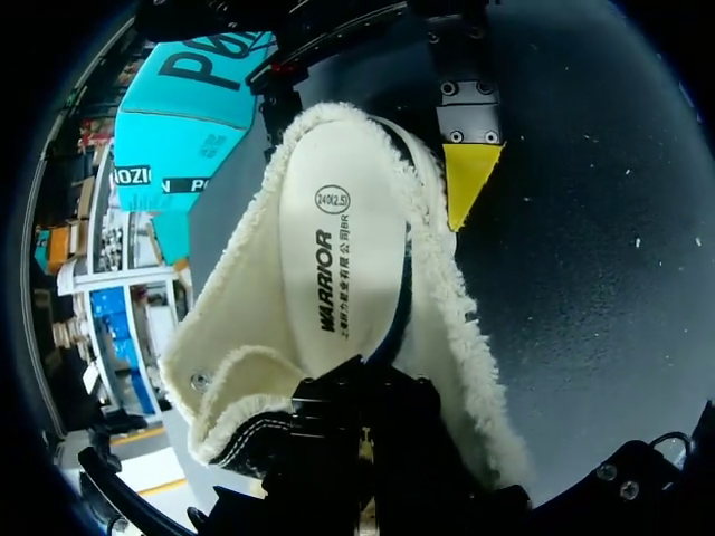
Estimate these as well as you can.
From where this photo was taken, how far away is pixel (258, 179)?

18.8 centimetres

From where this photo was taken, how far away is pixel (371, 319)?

9.8 centimetres

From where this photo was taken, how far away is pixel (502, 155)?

7.8 centimetres

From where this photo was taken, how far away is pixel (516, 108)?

6.8 centimetres

